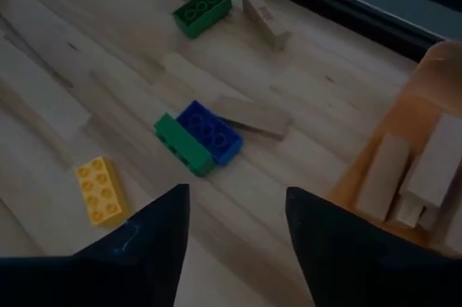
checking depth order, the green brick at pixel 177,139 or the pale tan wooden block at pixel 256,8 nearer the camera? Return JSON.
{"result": "green brick"}
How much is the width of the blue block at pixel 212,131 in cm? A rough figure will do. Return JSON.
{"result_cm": 3}
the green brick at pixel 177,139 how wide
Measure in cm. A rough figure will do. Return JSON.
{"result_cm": 2}
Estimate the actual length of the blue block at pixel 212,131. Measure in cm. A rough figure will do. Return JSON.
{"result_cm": 7}
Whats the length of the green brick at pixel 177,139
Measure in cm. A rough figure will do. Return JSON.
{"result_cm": 7}
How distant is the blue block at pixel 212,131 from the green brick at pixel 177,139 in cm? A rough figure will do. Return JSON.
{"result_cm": 3}
